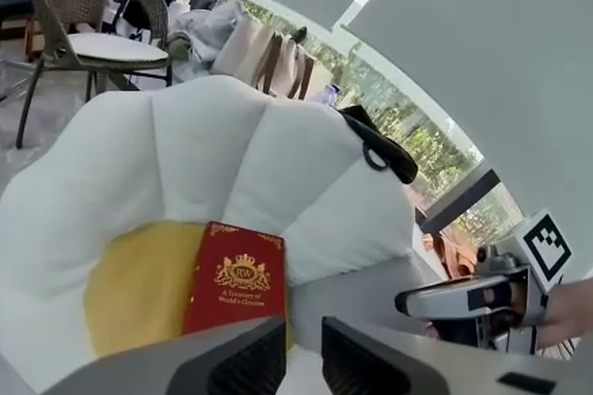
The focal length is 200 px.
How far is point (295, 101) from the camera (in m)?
0.44
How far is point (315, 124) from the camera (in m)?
0.42
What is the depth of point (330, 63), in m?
0.92
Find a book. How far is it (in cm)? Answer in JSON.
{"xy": [239, 277], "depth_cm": 36.5}
